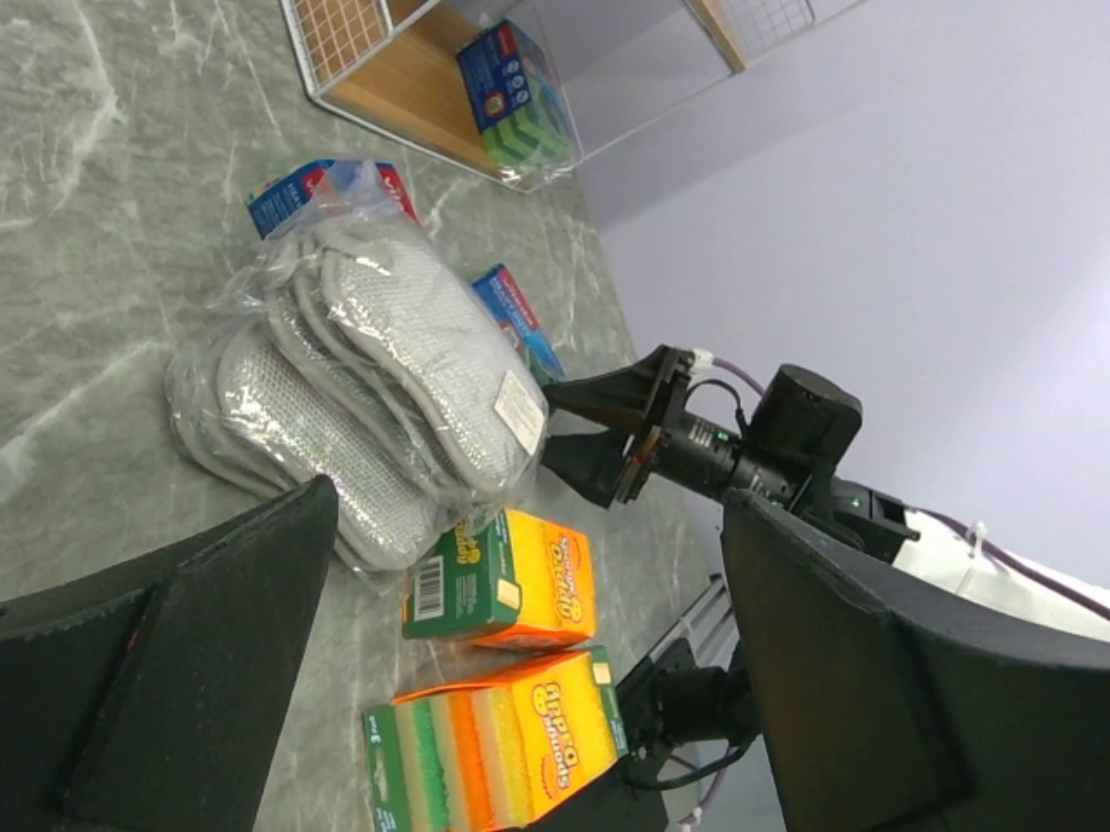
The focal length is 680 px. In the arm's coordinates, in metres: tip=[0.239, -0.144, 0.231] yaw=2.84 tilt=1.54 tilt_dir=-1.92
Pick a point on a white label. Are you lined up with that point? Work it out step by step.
White label: pixel (514, 406)
Going straight down, the gripper lands at: (48, 663)
Offset right in the picture ≈ 0.118 m
Offset up in the picture ≈ 0.146 m
Picture right, in the arm's axes = (cos(yaw), sin(yaw)) = (cos(2.84), sin(2.84)) = (-0.955, 0.297)
Picture up, in the arm's axes = (-sin(yaw), cos(yaw)) = (-0.297, -0.955)
Move = offset right * picture right + offset up * picture up = 0.118 * (-0.955, 0.297) + 0.146 * (-0.297, -0.955) = (-0.156, -0.104) m
Goal = tip + move = (0.239, -0.144) + (-0.156, -0.104) = (0.083, -0.248) m
Distance to move = sqrt((-0.156)^2 + (-0.104)^2) = 0.187 m
Lined up (within 0.02 m)? 0.187 >= 0.02, so no
